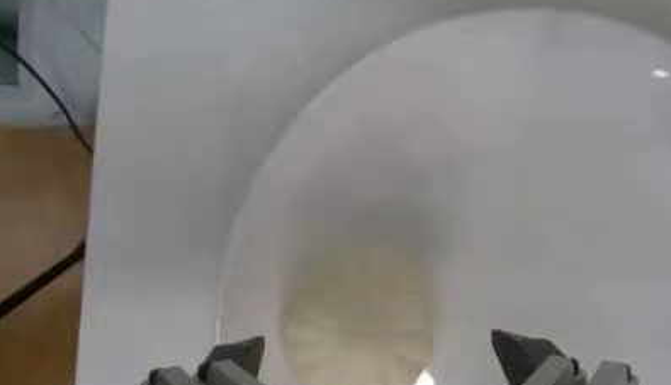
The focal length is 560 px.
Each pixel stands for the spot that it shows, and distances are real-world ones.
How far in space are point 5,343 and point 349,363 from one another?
0.999 metres

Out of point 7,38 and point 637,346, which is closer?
point 637,346

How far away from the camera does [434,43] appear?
271mm

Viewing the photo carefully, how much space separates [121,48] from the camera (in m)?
0.294

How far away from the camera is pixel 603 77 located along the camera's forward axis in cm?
27.8

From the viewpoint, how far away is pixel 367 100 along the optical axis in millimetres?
275

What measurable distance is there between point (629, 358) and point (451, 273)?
10.8cm

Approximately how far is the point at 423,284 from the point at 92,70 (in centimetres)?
68.8

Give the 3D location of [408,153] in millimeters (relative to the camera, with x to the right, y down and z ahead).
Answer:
(37, -20, 283)

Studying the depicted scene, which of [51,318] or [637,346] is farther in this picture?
[51,318]

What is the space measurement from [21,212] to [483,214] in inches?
39.07

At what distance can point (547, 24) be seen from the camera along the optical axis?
27.1cm

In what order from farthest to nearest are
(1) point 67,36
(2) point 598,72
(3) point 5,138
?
(3) point 5,138 → (1) point 67,36 → (2) point 598,72

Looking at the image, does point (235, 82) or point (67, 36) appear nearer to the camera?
point (235, 82)

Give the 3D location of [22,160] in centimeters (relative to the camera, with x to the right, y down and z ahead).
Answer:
(-56.7, -5.8, 103.6)

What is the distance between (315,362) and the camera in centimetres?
29.0

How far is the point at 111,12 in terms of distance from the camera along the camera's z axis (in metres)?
0.294

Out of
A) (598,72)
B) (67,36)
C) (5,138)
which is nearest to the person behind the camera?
(598,72)

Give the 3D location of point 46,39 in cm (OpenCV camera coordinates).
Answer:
(-40.4, -21.3, 80.5)

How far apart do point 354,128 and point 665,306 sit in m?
0.191

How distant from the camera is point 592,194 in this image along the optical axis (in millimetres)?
287

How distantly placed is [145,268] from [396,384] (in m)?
0.146

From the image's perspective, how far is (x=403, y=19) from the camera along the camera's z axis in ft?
0.965
